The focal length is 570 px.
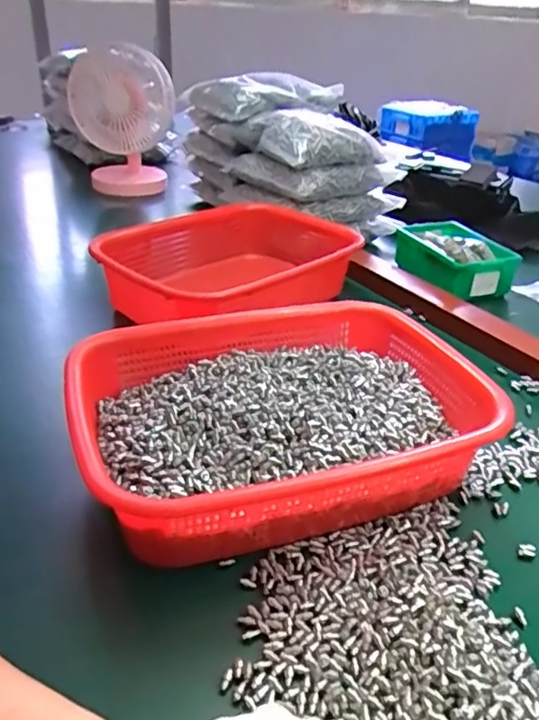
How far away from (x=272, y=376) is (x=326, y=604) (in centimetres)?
18.5

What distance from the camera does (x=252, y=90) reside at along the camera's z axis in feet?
2.744

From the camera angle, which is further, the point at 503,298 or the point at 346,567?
the point at 503,298

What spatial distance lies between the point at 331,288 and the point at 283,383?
234 millimetres

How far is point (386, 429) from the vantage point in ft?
1.344

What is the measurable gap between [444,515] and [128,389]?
252 mm

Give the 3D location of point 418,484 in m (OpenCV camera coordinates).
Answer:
(0.097, 0.081, 0.374)

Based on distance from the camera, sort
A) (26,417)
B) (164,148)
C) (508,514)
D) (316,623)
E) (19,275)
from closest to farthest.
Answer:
1. (316,623)
2. (508,514)
3. (26,417)
4. (19,275)
5. (164,148)

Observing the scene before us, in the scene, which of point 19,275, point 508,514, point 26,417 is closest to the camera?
point 508,514

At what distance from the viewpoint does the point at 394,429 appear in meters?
0.410

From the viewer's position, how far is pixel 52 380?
0.491m

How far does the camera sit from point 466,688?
10.84 inches

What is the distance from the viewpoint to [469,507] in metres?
0.408

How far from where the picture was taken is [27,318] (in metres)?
0.609

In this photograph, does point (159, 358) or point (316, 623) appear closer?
point (316, 623)

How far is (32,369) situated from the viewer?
1.713 feet

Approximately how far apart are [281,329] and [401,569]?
9.05 inches

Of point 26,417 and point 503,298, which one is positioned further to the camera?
point 503,298

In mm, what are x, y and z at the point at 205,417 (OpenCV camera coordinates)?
(-46, 40, 405)

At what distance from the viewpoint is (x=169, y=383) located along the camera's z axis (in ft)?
1.458

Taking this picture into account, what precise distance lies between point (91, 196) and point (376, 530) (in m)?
1.071

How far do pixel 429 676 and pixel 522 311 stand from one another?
547 mm

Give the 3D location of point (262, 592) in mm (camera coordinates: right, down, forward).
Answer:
(-4, 135, 335)
